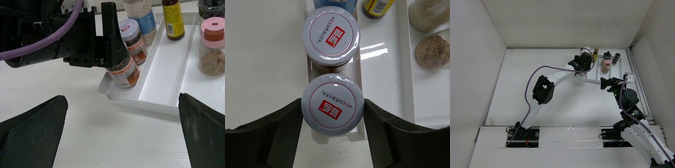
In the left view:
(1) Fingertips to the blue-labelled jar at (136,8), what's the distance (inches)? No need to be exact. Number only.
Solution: 13
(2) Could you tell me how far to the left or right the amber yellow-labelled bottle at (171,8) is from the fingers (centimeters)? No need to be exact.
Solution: 10 to the right
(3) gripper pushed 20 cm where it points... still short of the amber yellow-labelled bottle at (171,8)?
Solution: yes
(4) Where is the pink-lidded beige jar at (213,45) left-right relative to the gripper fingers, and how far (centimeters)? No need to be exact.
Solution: 15 to the right
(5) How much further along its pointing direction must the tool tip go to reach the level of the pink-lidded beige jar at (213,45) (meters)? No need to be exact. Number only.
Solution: 0.19
